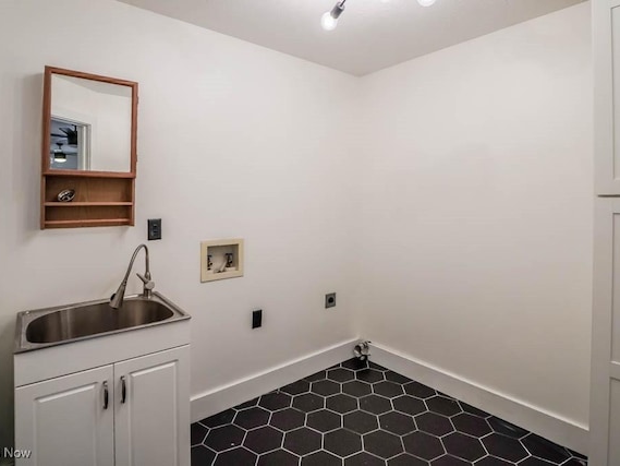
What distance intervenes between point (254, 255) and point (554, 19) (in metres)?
2.13

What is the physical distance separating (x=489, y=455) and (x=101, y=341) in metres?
1.91

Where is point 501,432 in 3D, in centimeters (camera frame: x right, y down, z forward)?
(108, 112, 208)

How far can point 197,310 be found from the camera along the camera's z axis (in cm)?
223

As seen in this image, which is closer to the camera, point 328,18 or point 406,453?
point 328,18

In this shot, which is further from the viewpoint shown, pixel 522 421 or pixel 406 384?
pixel 406 384

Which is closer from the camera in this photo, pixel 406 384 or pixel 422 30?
pixel 422 30

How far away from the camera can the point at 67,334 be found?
1779 mm

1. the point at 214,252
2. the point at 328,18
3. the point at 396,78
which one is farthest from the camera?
the point at 396,78

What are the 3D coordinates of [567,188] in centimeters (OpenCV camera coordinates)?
(133, -23, 191)

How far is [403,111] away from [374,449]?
2155mm

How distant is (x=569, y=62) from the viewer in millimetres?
1877

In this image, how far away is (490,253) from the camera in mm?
2260

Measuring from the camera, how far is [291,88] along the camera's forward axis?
258 centimetres

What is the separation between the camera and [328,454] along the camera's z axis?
1907 millimetres

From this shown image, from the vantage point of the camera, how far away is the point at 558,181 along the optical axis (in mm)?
1944

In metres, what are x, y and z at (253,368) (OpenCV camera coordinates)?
(-0.37, 0.89, 2.48)

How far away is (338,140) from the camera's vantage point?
2.88m

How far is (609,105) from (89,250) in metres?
2.31

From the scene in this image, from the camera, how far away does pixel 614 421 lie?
1394 mm

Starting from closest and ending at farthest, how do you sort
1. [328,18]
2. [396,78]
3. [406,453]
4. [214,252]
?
1. [328,18]
2. [406,453]
3. [214,252]
4. [396,78]

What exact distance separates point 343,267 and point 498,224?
47.6 inches

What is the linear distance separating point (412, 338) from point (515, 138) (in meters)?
1.51
